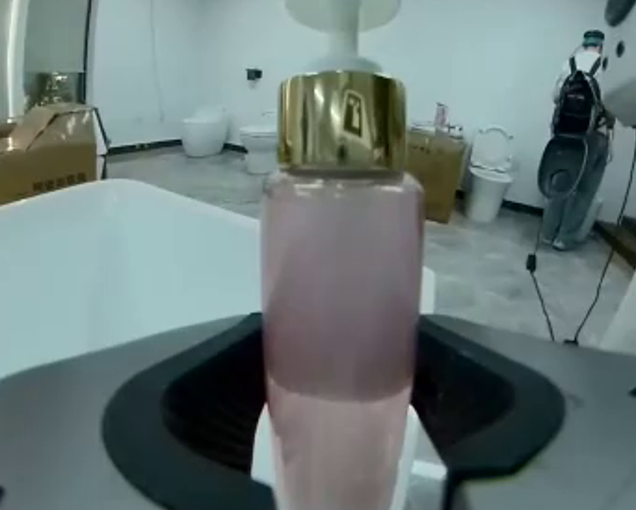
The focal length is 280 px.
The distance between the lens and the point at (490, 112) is 2.2 meters.
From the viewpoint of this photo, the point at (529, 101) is 2.0 meters away.
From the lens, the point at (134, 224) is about 0.6 meters away.
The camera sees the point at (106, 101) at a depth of 2.6 meters.
